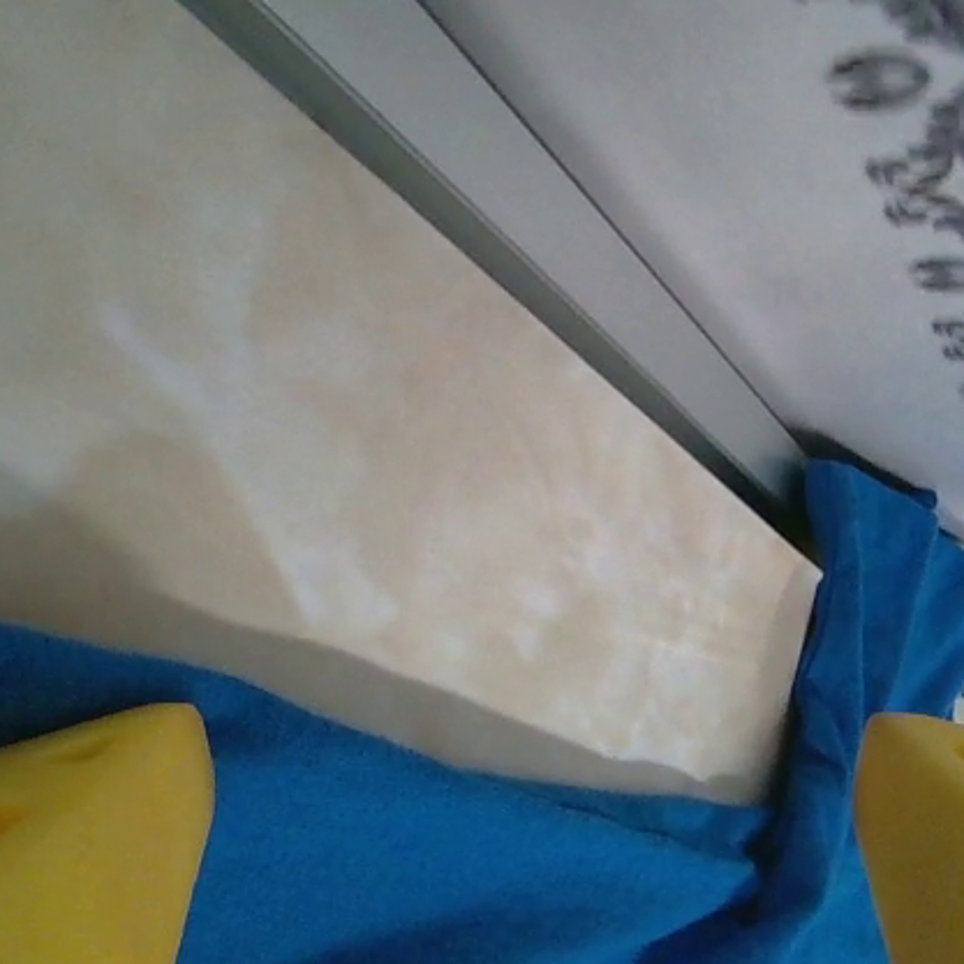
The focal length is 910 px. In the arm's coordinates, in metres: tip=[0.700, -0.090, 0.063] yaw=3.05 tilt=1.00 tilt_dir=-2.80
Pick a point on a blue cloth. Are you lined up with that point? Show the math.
Blue cloth: pixel (357, 854)
Going straight down, the gripper lands at: (298, 678)
Gap right in the picture ≈ 0.006 m
Gap up in the picture ≈ -0.026 m
Picture right, in the arm's axes = (cos(yaw), sin(yaw)) = (cos(3.05), sin(3.05)) = (-0.996, 0.091)
Picture up, in the arm's axes = (-sin(yaw), cos(yaw)) = (-0.091, -0.996)
Move = gap right × picture right + gap up × picture up = 0.006 × (-0.996, 0.091) + (-0.026) × (-0.091, -0.996) = (-0.004, 0.026) m
Target = tip + move = (0.700, -0.090) + (-0.004, 0.026) = (0.696, -0.064) m
Distance to move = √((-0.004)² + 0.026²) = 0.026 m
Lined up (within 0.02 m)? 0.026 ≥ 0.02, so no
